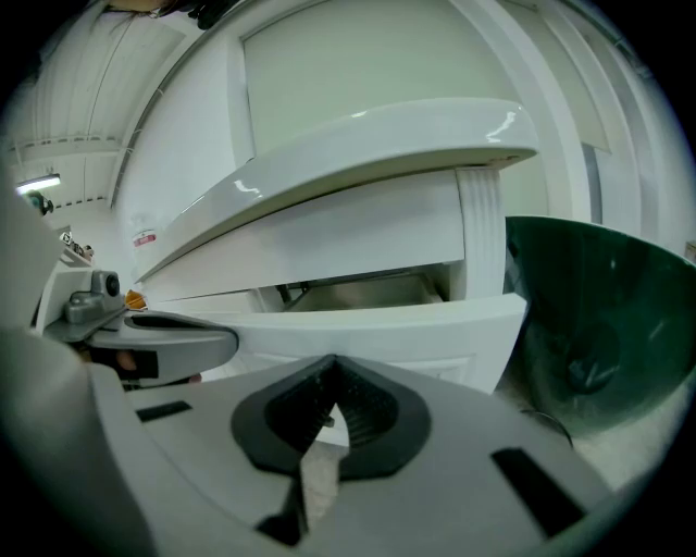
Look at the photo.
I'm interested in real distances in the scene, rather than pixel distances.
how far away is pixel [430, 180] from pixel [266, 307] Around 28 cm, point to point.
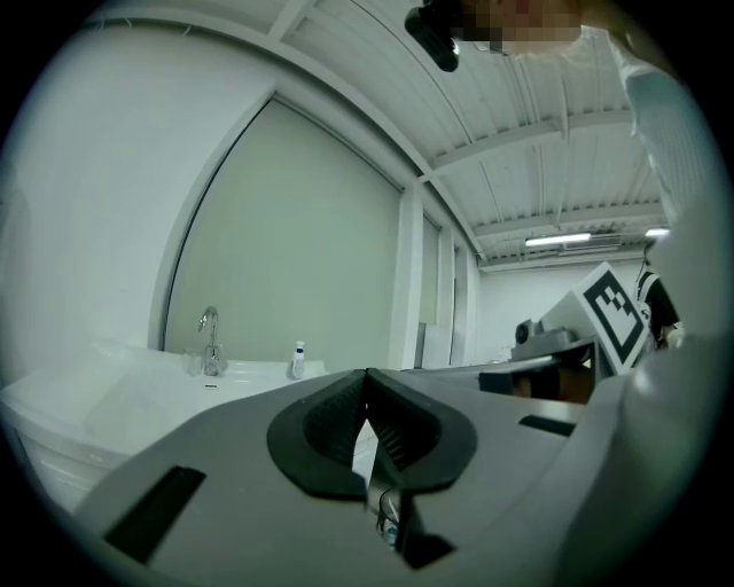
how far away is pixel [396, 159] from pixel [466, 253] Around 214 cm, point to point.
